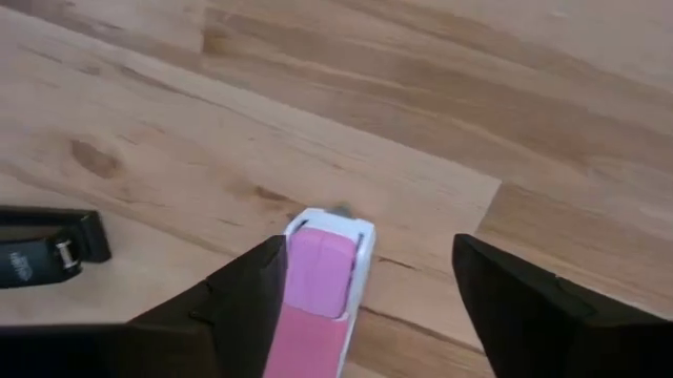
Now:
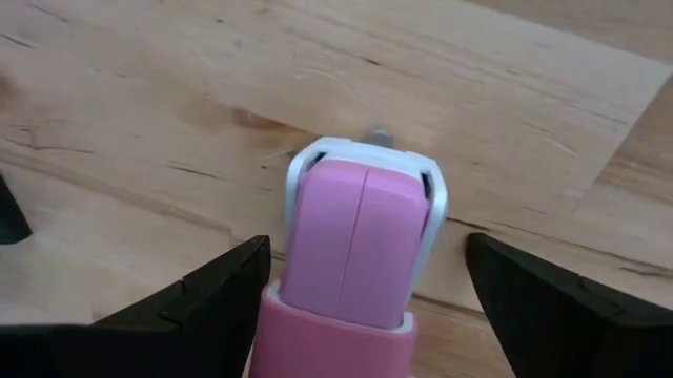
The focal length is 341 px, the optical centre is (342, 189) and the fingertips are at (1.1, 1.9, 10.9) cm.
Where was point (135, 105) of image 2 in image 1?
[196, 180]
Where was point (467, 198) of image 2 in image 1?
[397, 247]
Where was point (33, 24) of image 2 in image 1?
[140, 132]
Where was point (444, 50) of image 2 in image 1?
[378, 163]
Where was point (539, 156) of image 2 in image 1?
[438, 224]
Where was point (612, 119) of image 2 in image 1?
[475, 205]
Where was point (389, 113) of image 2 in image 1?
[349, 195]
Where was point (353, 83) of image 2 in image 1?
[327, 177]
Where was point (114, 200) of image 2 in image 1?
[174, 237]
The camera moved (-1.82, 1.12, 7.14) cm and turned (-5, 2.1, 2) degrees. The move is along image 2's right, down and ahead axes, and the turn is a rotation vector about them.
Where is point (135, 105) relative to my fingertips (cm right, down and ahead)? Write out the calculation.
In image 1: (196, 180)
Lens distortion: small
With the camera's turn undone = (196, 180) rotated by (5, -2.1, -2) degrees = (179, 155)
Shift in y = 155 - 105 = 50 px
Pixels from centre = 155 - 189 = -34 px
Depth = (focal length * move down - pixels from centre * move ahead) / shift = (341 * 1.12 - (-34) * 7.14) / 50 = (381.92 - (-242.76)) / 50 = 624.68 / 50 = 12.5 cm
Right of the camera = (x - centre x) * depth / focal length = (135 - 342) * 12.5 / 341 = -7.6 cm
Down from the camera = (y - centre y) * depth / focal length = (105 - 189) * 12.5 / 341 = -3.1 cm
From the fingertips = (right, down, depth) - fingertips = (-7.6, -3.1, 12.5) - (1.1, 1.9, 10.9) = (-8.7, -5.0, 1.6) cm
Would the fingertips close on that exact spot? no
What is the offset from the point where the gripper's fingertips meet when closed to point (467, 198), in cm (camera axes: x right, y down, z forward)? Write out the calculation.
In image 1: (397, 247)
Lens distortion: small
With the camera's turn undone = (397, 247) rotated by (5, -2.1, -2) degrees = (385, 215)
Shift in x = 385 - 467 = -82 px
Pixels from centre = 385 - 342 = 43 px
Depth = (focal length * move right - pixels from centre * move ahead) / shift = (341 * (-1.82) - 43 * 7.14) / (-82) = (-620.62 - 307.02) / (-82) = -927.64 / (-82) = 11.3 cm
Right of the camera = (x - centre x) * depth / focal length = (467 - 342) * 11.3 / 341 = 4.1 cm
Down from the camera = (y - centre y) * depth / focal length = (198 - 189) * 11.3 / 341 = 0.3 cm
From the fingertips = (right, down, depth) - fingertips = (4.1, 0.3, 11.3) - (1.1, 1.9, 10.9) = (3.0, -1.6, 0.4) cm
Would the fingertips close on that exact spot? maybe
